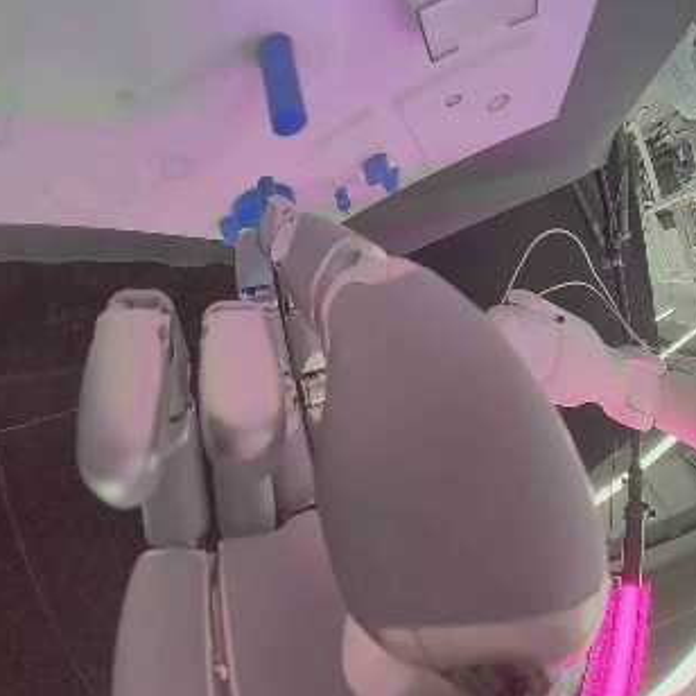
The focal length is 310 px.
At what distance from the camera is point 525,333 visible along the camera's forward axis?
0.305 metres

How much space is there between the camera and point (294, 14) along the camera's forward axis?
0.108 metres

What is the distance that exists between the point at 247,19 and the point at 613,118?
1.587ft

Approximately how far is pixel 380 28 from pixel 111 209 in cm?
21.8

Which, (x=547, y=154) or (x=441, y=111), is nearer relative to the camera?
(x=441, y=111)

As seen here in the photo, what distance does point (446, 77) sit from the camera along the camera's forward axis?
17.2cm

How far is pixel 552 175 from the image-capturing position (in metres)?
0.473

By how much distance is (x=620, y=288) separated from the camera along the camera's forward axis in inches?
21.92

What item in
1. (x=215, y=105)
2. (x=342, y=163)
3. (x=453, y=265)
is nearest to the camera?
(x=215, y=105)

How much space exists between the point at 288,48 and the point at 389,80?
0.279ft

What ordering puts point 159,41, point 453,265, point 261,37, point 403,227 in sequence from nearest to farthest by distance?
point 159,41 < point 261,37 < point 403,227 < point 453,265

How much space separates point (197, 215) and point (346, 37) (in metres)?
0.193

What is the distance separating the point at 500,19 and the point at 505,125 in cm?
17.5

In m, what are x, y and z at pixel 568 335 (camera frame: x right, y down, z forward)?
(0.296, -0.009, 0.342)

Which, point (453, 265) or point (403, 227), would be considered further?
point (453, 265)

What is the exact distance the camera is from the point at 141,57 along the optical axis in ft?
0.314

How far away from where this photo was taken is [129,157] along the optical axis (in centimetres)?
15.0

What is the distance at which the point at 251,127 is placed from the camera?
6.91 inches

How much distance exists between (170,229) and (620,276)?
0.896 metres

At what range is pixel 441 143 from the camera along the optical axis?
0.264 m

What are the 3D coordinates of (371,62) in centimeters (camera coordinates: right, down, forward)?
(1.2, -13.7, 15.0)

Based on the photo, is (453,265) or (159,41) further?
(453,265)

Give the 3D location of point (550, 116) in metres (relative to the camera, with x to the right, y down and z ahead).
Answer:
(0.226, -0.208, 0.253)
